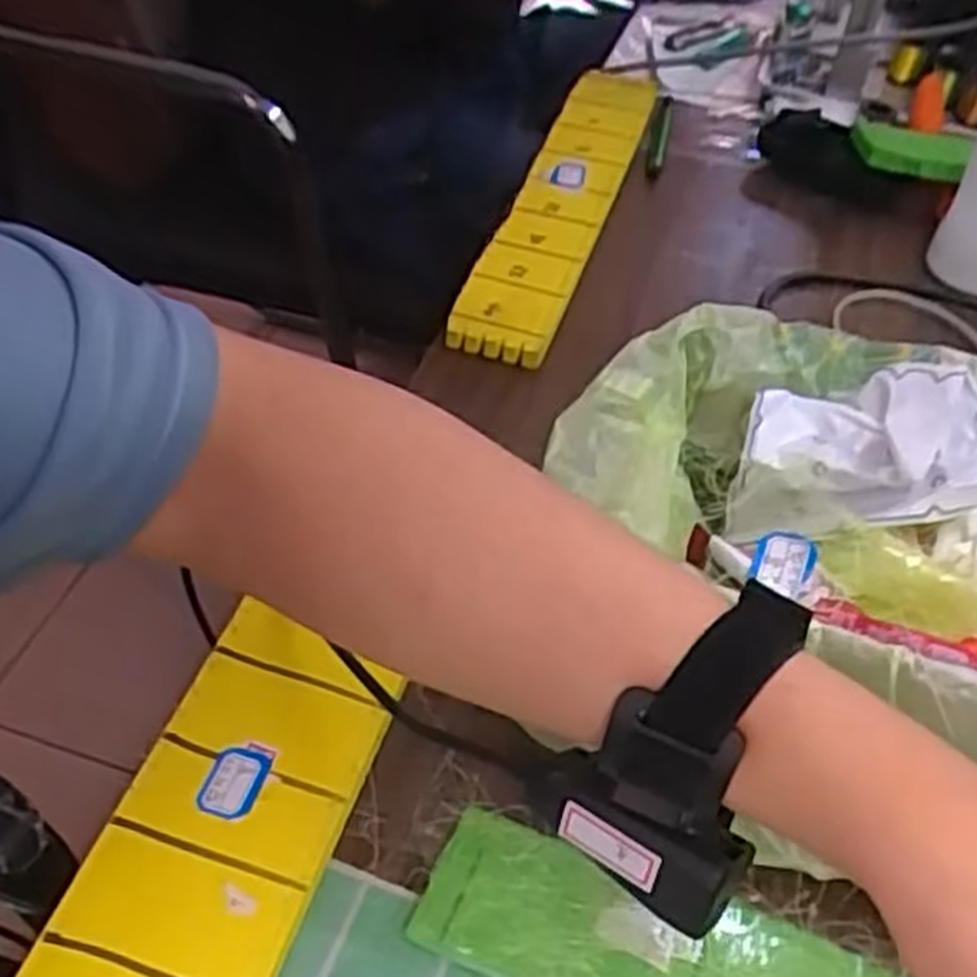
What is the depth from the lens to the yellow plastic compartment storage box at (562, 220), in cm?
71.2
